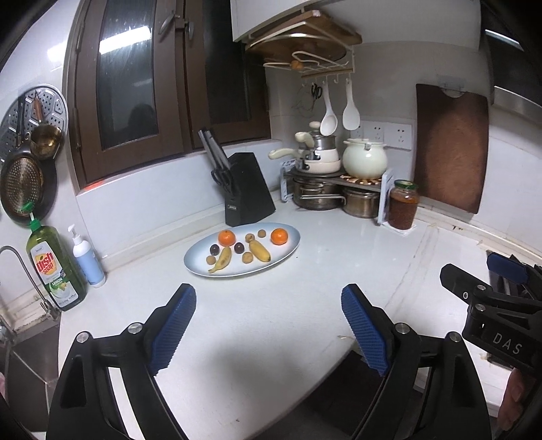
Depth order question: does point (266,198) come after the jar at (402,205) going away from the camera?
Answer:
Yes
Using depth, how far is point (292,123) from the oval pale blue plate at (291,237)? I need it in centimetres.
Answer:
Around 52.3 centimetres
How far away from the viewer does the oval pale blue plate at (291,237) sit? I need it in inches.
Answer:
Around 22.3 inches
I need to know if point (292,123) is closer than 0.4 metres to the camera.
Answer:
No
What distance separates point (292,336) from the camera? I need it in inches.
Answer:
Around 12.1 inches
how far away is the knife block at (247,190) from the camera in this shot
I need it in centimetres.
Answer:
Around 63.0 centimetres
